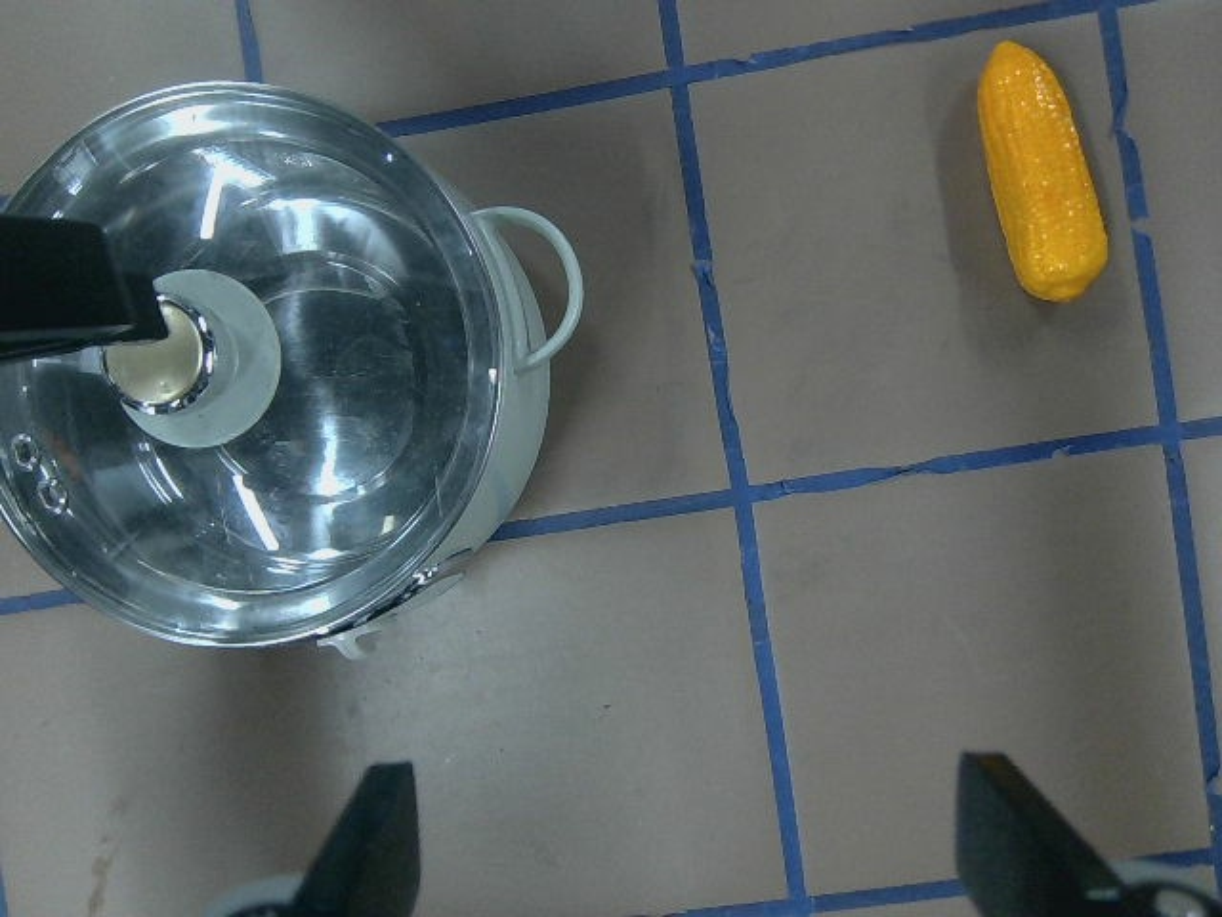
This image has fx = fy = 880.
Looking through the camera, the corn is about 45 cm away.
Based on the photo, the length of the corn is estimated at 14 cm.
The camera is separated from the pot by 42 cm.
Going straight from the corn seen at (1041, 169) to the pot seen at (522, 409) covers 29 cm.
